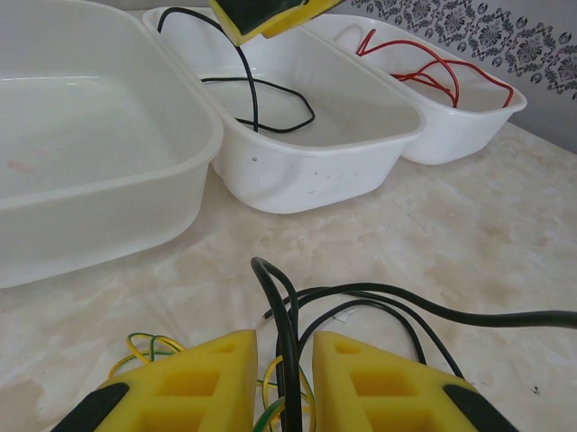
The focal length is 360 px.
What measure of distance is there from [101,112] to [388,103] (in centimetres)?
23.6

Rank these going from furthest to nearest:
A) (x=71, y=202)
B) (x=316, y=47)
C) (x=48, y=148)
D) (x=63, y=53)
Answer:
(x=316, y=47) > (x=63, y=53) > (x=48, y=148) > (x=71, y=202)

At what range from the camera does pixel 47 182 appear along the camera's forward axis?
22.2 centimetres

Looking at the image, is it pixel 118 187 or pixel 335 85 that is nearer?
pixel 118 187

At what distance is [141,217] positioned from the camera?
6.74 inches

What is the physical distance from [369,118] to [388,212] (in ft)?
0.30

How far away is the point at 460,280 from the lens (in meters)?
0.24

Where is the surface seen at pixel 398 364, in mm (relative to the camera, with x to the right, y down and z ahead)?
(23, 30, 71)

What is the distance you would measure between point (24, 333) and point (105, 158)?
132 millimetres

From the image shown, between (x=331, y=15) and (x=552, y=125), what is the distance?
1.218 feet

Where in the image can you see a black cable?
[287, 334]

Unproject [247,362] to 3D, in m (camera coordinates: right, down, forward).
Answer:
(-0.007, 0.030, 0.074)

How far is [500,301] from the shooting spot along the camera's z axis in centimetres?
23.4

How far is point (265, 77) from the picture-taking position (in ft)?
1.31

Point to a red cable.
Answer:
(433, 67)

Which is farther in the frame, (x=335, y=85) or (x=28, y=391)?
(x=335, y=85)

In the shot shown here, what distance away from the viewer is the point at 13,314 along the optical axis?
0.535 feet

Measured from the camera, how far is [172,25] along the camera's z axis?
32.9 centimetres

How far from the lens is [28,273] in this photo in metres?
0.16
